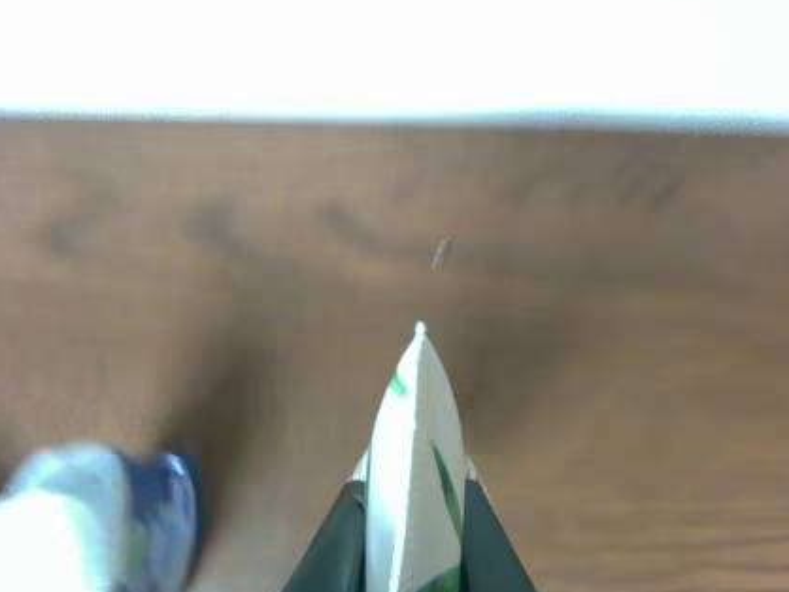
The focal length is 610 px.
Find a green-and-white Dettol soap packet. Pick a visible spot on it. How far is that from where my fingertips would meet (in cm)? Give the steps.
Where the fingertips would meet: pixel (406, 533), depth ≈ 9.5 cm
Green-and-white Dettol soap packet: pixel (416, 453), depth ≈ 7.3 cm
Ahead = object depth - fingertip depth = 7.3 - 9.5 = -2.2 cm
Right of the fingertips ≈ 0.1 cm
Down from the fingertips ≈ -1.8 cm
Total distance = √(ahead² + right² + down²) = √((-2.2)² + 0.1² + (-1.8)²) = 2.8 cm
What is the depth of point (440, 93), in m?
0.368
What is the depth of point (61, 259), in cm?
36.8
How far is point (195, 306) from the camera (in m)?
0.359
